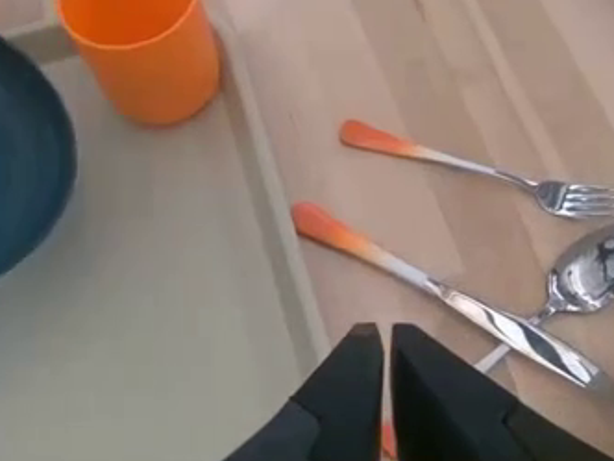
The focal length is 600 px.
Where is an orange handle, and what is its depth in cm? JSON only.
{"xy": [361, 136], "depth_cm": 42.3}
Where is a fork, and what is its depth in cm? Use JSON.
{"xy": [572, 200], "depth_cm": 39.9}
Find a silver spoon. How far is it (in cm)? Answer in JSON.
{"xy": [600, 263], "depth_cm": 36.4}
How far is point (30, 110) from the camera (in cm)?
36.7
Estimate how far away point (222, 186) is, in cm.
40.9
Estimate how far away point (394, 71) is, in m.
0.446
